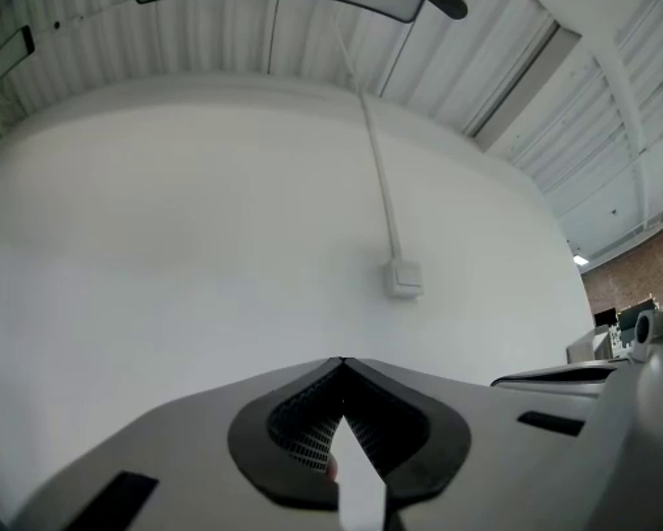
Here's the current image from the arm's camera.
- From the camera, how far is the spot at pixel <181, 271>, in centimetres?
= 36.7
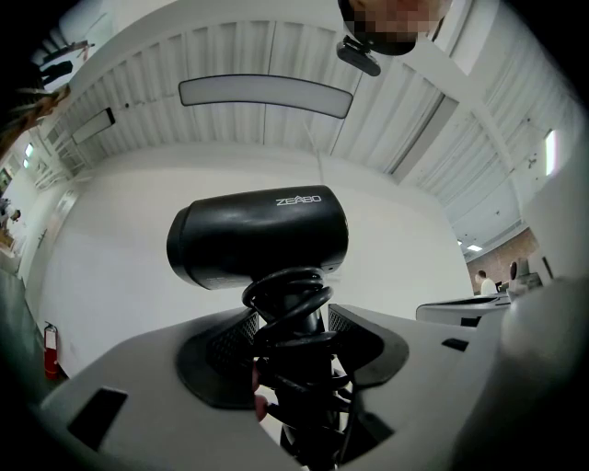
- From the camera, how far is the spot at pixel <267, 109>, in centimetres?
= 94.1
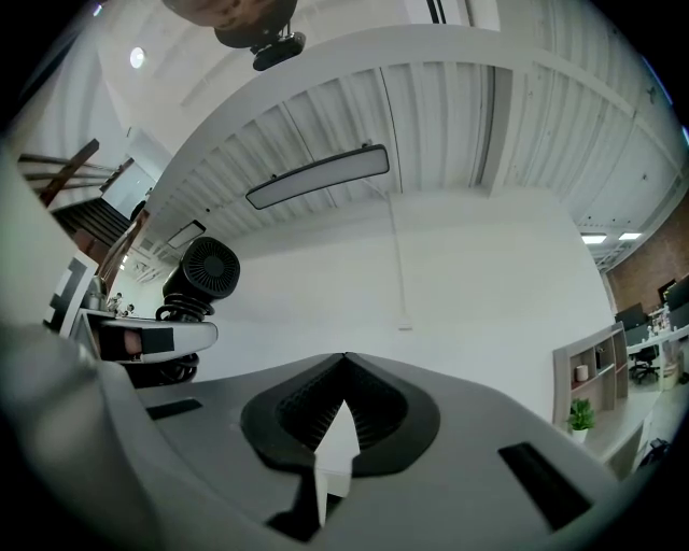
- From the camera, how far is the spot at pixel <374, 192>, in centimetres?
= 148.1
